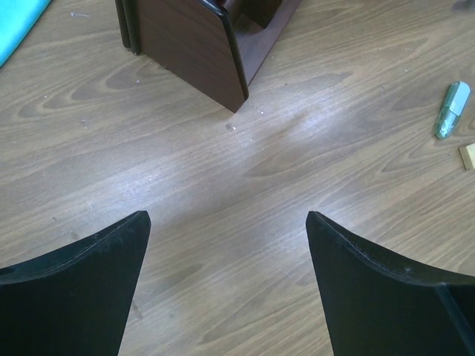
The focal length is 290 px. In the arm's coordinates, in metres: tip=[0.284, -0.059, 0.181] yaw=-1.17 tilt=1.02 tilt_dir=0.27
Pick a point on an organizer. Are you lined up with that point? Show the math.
Organizer: pixel (200, 38)
Going straight down, the gripper lands at: (200, 218)
Offset right in the image: about -0.011 m
Offset up in the image: about 0.140 m
Image right, in the arm's axes = (cos(yaw), sin(yaw)) = (cos(-1.17), sin(-1.17)) = (0.390, -0.921)
Image up, in the arm's axes = (-sin(yaw), cos(yaw)) = (0.921, 0.390)
Move = offset right * image right + offset up * image up = -0.011 * (0.390, -0.921) + 0.140 * (0.921, 0.390) = (0.125, 0.065) m
Goal = tip + move = (0.284, -0.059) + (0.125, 0.065) = (0.409, 0.006) m
Length of the move = sqrt(0.125^2 + 0.065^2) = 0.141 m
Lined up (within 0.02 m)? 0.141 >= 0.02, so no
